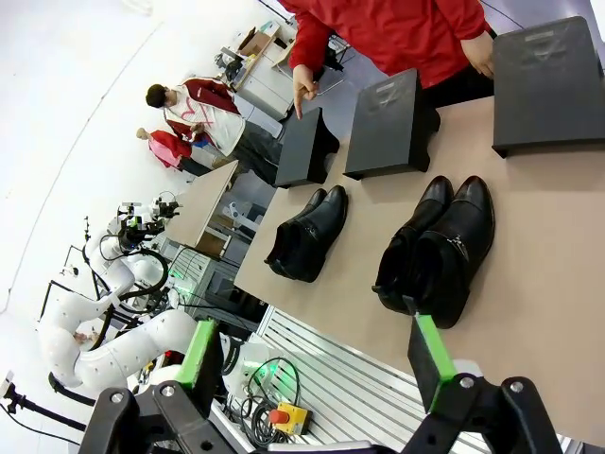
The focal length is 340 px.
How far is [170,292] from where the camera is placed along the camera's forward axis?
2.000 meters

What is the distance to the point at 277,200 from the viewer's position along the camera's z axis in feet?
4.073

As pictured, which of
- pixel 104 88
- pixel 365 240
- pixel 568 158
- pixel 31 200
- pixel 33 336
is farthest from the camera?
pixel 104 88

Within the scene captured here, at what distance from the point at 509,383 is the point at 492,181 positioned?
1.811ft

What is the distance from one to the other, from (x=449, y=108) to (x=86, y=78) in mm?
5061

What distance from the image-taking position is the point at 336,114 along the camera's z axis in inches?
136.54

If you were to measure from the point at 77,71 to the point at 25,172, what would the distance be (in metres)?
1.613

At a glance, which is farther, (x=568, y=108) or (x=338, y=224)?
(x=338, y=224)

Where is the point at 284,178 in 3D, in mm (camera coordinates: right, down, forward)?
(-63, -183, 1117)

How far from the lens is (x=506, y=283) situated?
44.8cm

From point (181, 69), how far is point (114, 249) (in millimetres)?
4567

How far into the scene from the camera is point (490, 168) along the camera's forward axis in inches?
22.14

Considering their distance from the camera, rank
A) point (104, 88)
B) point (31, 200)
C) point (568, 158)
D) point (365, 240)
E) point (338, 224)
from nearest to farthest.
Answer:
point (568, 158), point (365, 240), point (338, 224), point (31, 200), point (104, 88)

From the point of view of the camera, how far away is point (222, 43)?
4.835 metres

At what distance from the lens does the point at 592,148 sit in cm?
39.3

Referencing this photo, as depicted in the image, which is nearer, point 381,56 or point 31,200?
point 381,56

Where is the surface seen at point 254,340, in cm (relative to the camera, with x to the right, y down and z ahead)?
(-17.1, 37.4, 116.5)

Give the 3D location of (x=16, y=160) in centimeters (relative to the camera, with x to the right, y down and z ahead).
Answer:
(-390.0, -100.2, 340.8)

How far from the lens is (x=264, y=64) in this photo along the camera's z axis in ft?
14.641

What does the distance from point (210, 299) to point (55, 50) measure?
4.532m

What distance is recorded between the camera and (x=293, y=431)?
765 millimetres

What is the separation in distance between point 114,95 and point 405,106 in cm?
483.3
